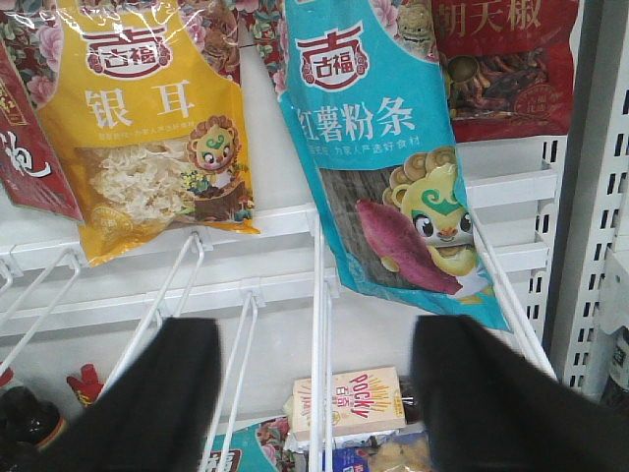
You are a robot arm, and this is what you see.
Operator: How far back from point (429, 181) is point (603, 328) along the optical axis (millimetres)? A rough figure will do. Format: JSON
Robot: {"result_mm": 246}
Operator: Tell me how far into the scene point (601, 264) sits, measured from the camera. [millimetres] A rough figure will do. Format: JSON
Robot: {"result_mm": 625}
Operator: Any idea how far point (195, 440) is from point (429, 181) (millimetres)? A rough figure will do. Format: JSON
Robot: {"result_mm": 341}
